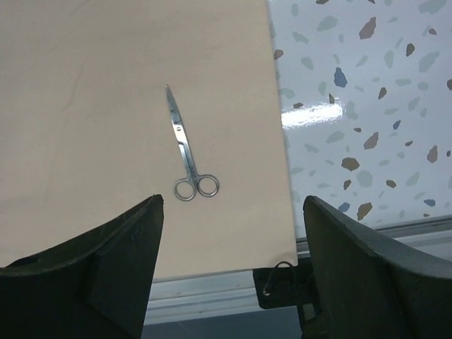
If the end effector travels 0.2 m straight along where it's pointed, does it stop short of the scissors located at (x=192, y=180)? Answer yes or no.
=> No.
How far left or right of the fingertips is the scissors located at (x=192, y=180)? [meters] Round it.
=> 0.05 m left.
